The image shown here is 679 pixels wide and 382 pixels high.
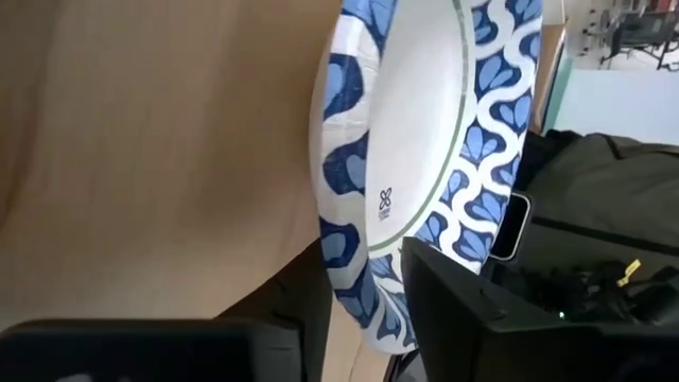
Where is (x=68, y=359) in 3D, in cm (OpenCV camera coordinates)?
(-2.9, 1.7, 3.6)

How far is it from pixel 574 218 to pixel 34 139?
651mm

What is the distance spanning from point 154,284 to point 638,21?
17.030 ft

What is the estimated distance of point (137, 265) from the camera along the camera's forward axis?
0.300 feet

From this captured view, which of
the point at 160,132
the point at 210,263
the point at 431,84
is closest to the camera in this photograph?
the point at 160,132

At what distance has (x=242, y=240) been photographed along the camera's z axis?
0.116m

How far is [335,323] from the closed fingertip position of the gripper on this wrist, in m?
0.079

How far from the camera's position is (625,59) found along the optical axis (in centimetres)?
361.1

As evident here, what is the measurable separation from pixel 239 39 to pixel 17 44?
0.160 feet

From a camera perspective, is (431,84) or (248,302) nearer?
(248,302)

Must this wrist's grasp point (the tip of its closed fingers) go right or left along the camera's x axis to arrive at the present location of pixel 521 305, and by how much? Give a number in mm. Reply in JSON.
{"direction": "right", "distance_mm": 24}

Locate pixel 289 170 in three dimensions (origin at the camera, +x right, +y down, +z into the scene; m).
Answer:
(-0.019, -0.009, 0.125)

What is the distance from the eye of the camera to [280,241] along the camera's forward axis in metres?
0.130

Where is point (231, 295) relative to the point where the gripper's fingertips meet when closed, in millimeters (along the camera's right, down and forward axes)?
(-48, 16, 9)

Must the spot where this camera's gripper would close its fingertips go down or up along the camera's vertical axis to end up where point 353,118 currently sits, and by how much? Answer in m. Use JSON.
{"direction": "up", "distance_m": 0.035}

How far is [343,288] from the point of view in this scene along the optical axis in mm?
84

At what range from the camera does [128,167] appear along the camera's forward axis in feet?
0.276

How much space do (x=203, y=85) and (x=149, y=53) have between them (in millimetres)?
15

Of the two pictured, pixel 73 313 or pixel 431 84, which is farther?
pixel 431 84

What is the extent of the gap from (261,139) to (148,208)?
0.040 metres

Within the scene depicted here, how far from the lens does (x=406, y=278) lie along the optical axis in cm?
9.9

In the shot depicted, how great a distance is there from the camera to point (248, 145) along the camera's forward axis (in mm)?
109

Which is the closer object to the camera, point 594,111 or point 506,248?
point 506,248

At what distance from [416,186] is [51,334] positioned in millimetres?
175

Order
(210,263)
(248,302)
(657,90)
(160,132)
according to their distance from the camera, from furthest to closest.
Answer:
(657,90) > (210,263) > (160,132) > (248,302)

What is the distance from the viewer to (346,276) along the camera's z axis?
0.272 feet

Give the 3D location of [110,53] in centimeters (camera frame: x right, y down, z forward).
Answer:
(-5.1, -3.1, 7.6)
